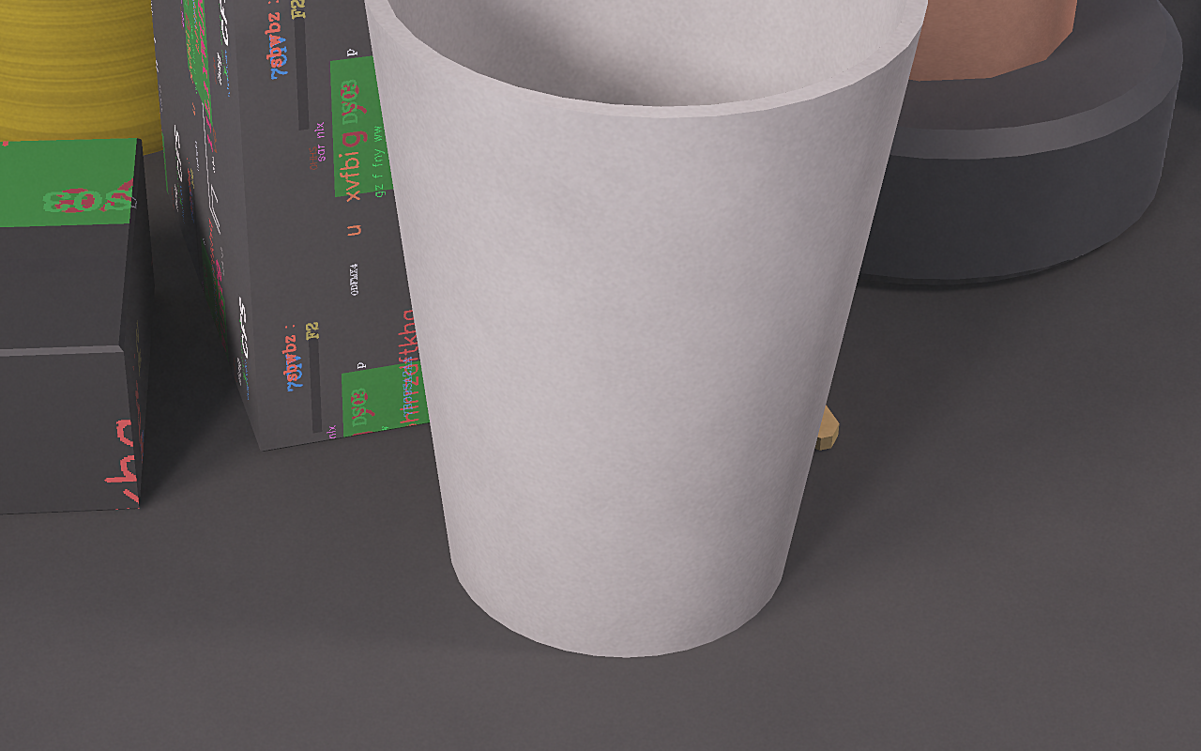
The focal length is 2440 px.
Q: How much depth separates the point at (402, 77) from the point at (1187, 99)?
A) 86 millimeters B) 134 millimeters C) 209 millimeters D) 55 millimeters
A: C) 209 millimeters
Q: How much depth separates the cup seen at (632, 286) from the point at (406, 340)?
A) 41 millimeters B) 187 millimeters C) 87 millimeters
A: C) 87 millimeters
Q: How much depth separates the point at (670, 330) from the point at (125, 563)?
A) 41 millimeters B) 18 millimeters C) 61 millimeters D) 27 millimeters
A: C) 61 millimeters
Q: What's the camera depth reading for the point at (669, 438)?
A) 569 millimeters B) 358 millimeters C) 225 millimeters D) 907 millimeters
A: B) 358 millimeters
